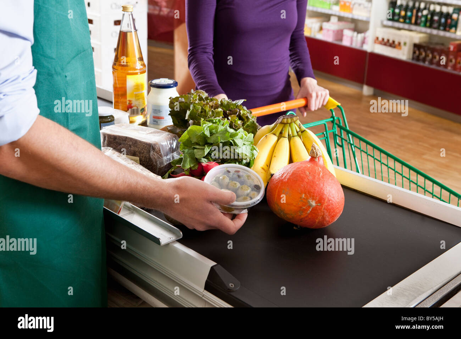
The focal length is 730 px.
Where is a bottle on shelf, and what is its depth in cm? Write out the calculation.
Position in the image: (129, 70)
Opposite edges: (125, 6), (132, 123)
Span in the image = √((132 - 125)² + (123 - 6)²) = 117 px
True span ≈ 32.5 cm
Depth = focal length × true span / span in the image = 730 × 32.5 / 117 = 202.8 cm
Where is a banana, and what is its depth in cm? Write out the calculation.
Position in the image: (266, 153)
Opposite edges: (264, 186), (277, 123)
Span in the image = √((277 - 264)² + (186 - 123)²) = 64 px
True span ≈ 15.0 cm
Depth = focal length × true span / span in the image = 730 × 15.0 / 64 = 171.1 cm
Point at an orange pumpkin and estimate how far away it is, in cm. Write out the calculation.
Position in the image: (306, 193)
Opposite edges: (272, 176), (342, 210)
Span in the image = √((342 - 272)² + (210 - 176)²) = 78 px
True span ≈ 16.3 cm
Depth = focal length × true span / span in the image = 730 × 16.3 / 78 = 152.6 cm
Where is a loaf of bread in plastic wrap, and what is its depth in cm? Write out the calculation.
Position in the image: (142, 145)
Opposite edges: (101, 130), (178, 156)
Span in the image = √((178 - 101)² + (156 - 130)²) = 81 px
True span ≈ 19.3 cm
Depth = focal length × true span / span in the image = 730 × 19.3 / 81 = 173.9 cm
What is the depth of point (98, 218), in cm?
150.4
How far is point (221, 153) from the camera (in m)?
1.633
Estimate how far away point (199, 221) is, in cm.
147.0
